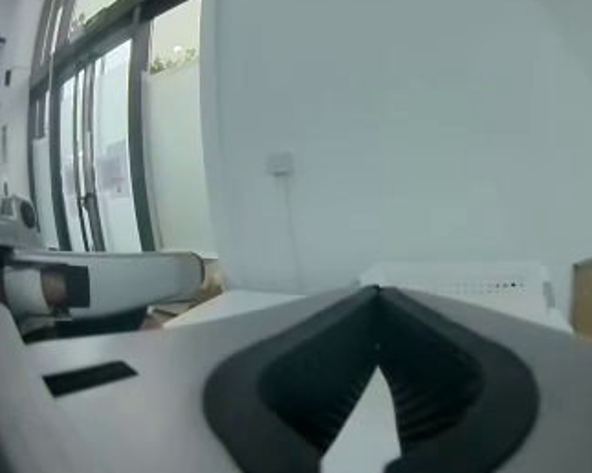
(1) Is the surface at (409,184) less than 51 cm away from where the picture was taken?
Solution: no
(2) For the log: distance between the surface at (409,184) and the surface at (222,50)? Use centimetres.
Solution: 103.5
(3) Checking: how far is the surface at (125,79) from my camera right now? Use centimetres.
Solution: 187.7
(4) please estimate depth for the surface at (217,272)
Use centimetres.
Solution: 139.3
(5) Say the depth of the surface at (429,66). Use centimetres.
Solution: 75.4
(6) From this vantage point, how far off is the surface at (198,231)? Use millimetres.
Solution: 1888
